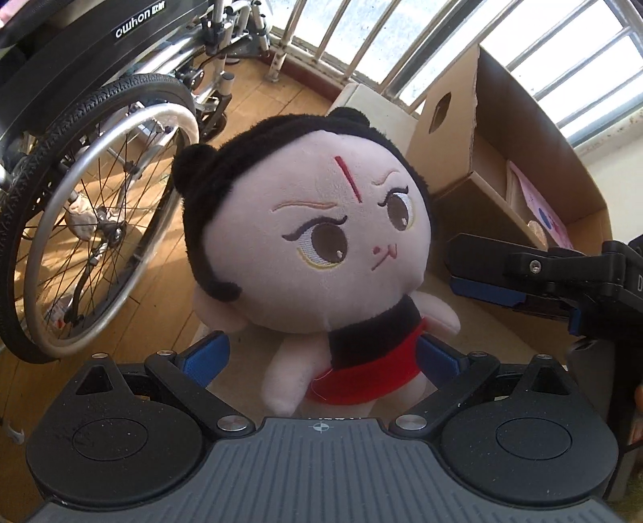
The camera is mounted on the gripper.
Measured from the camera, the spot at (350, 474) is 4.6 cm away.
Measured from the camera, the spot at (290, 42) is 70.8 cm away.
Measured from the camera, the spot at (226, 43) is 39.2 cm away.
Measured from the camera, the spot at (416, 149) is 26.3 cm away.
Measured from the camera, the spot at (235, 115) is 76.8 cm away.
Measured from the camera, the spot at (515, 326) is 28.0 cm away.
